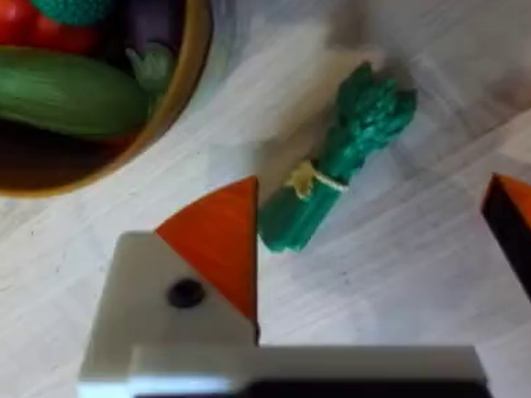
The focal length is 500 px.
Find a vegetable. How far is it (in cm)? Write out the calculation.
Position in the image: (56, 92)
Opposite edges: (29, 124), (41, 51)
Size in the image = sqrt((41 - 29)**2 + (124 - 51)**2) = 74 px
Physical size ~ 2.9 cm
Distance = focal length * physical size / size in the image = 500 * 2.9 / 74 = 19.6 cm
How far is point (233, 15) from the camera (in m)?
0.244
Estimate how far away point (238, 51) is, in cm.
24.7
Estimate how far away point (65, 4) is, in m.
0.178
